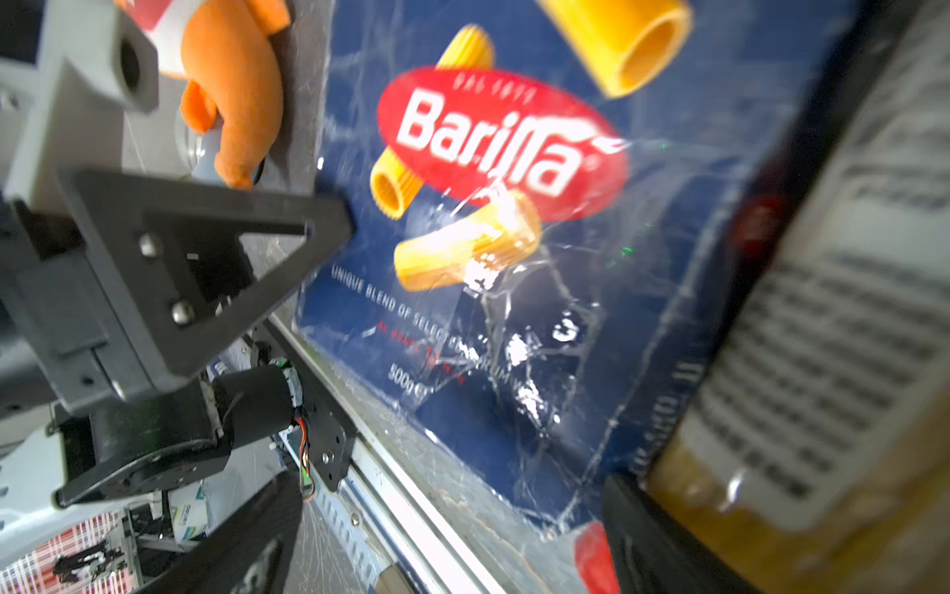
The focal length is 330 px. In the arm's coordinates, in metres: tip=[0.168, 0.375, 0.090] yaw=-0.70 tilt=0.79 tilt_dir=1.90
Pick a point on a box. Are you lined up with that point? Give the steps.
Box: at (513, 308)
Spot straight below the gripper: (489, 457)
Offset right in the image ≈ 0.007 m
Offset up in the image ≈ 0.046 m
Image right, in the arm's axes = (cos(yaw), sin(yaw)) = (cos(-0.70), sin(-0.70)) = (0.765, -0.644)
Image up, in the arm's axes = (-sin(yaw), cos(yaw)) = (0.644, 0.765)
Move = offset right × image right + offset up × image up = 0.007 × (0.765, -0.644) + 0.046 × (0.644, 0.765) = (0.035, 0.031) m
Target = tip + move = (0.168, 0.375) + (0.035, 0.031) = (0.203, 0.406) m
Distance to move = √(0.035² + 0.031²) = 0.047 m
Lined up (within 0.02 m)? 0.047 ≥ 0.02, so no
